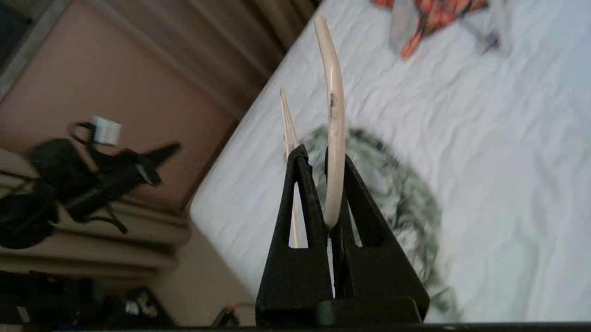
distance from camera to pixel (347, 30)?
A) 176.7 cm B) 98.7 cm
B
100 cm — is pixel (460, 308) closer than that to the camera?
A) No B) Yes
B
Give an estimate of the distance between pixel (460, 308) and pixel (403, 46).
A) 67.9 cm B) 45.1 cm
A
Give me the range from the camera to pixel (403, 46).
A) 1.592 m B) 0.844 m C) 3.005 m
B
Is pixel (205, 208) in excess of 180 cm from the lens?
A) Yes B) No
B
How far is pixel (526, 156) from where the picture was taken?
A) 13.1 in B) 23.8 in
B
